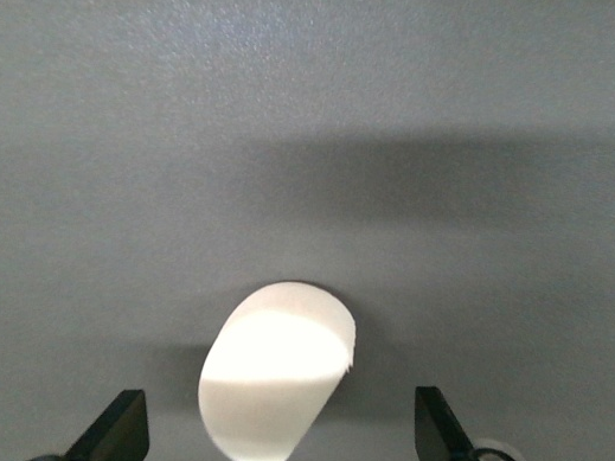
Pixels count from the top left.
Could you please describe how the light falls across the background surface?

The surface has soft, dark shadows across it, with lighter areas between them.

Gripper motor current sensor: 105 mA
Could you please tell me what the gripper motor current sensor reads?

The gripper motor current sensor reads 105 mA.

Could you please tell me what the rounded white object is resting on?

The rounded white object is resting on a plain grey surface.

What distance is there between point (475, 157) and the spot near (275, 372)? Tell me briefly.

Estimated: 0.101 m.

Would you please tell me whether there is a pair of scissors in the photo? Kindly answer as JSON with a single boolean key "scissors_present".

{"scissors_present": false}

